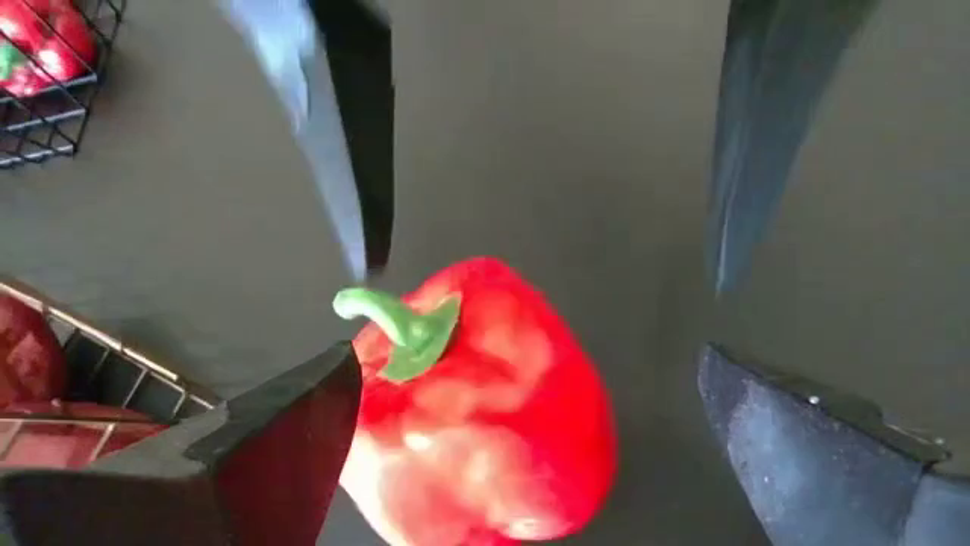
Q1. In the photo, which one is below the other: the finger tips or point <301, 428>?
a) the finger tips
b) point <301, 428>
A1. b

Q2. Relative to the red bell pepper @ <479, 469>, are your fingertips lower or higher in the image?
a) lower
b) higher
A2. b

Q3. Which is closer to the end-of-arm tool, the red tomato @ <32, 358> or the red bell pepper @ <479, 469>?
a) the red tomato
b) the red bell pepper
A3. b

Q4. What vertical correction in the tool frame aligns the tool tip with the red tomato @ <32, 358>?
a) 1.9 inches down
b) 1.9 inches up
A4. a

